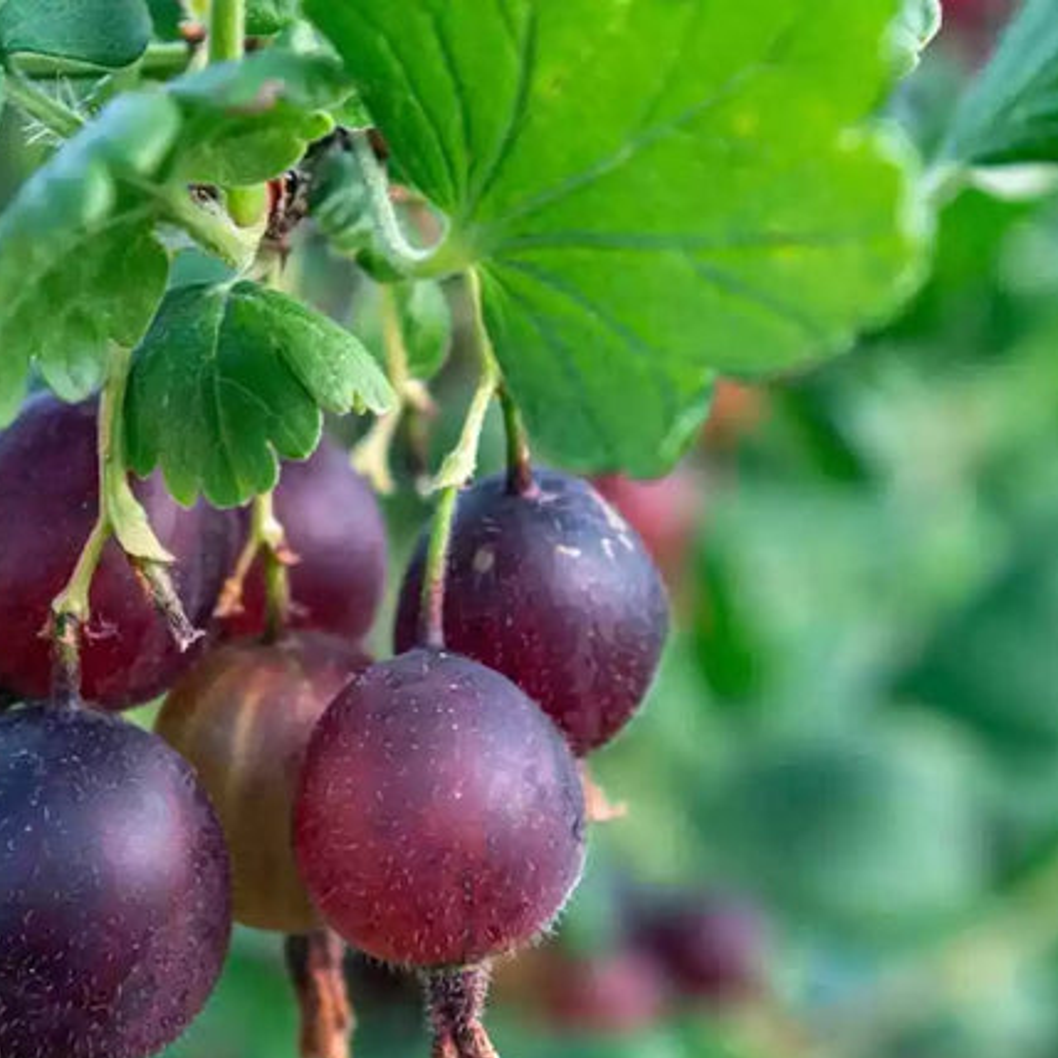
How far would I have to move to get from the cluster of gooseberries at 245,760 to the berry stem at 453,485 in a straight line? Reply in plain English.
I'd say 0.7 inches.

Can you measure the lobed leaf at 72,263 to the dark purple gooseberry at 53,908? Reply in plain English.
Just about 1.1 inches.

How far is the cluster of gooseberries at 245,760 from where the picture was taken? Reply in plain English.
The cluster of gooseberries at 245,760 sits about 6.3 inches away.

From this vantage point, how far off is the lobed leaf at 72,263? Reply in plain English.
Estimated at 5.5 inches.

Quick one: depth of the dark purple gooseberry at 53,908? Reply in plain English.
The camera is 5.6 inches from the dark purple gooseberry at 53,908.

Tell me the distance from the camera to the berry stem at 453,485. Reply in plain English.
Depth: 6.0 inches.

